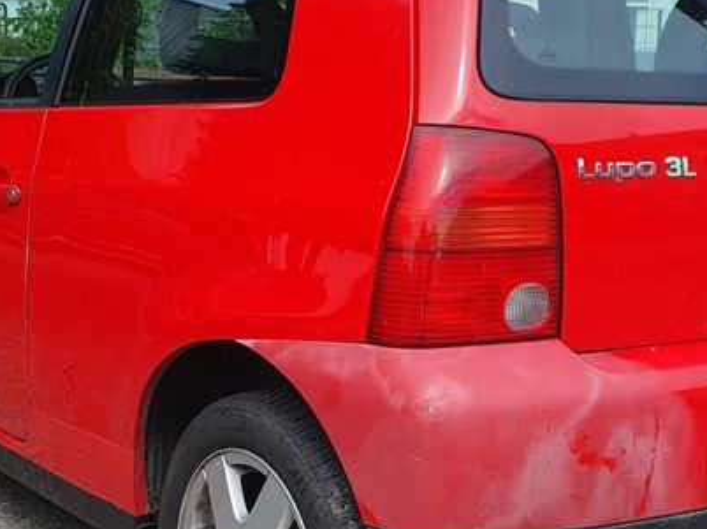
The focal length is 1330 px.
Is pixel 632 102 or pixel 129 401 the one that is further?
pixel 129 401

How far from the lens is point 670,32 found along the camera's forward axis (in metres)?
2.36

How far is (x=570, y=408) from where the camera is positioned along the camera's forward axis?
2090 millimetres

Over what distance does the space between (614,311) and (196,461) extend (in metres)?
0.84

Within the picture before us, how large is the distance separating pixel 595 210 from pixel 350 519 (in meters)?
0.65

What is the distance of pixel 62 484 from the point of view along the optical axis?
3034mm

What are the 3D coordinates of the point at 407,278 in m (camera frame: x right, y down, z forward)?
(0.08, 0.02, 2.08)

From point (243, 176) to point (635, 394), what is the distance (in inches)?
30.9

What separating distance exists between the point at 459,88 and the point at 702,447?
2.39ft

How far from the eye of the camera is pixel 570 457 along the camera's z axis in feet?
6.84

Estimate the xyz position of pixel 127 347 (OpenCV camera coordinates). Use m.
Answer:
(-0.45, 0.17, 2.66)

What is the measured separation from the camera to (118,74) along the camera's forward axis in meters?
2.80

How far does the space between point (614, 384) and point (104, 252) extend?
1.11 meters

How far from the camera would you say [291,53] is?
7.76 ft

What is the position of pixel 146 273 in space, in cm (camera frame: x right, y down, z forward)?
(-40, 2, 259)

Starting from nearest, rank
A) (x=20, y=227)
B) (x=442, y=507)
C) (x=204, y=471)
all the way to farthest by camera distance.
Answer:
1. (x=442, y=507)
2. (x=204, y=471)
3. (x=20, y=227)

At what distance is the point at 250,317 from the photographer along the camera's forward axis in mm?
2321

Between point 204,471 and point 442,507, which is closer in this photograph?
point 442,507

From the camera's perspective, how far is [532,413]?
2.06m

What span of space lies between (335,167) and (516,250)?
13.1 inches

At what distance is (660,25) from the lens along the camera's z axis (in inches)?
92.8

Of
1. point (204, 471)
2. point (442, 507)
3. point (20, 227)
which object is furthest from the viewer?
point (20, 227)
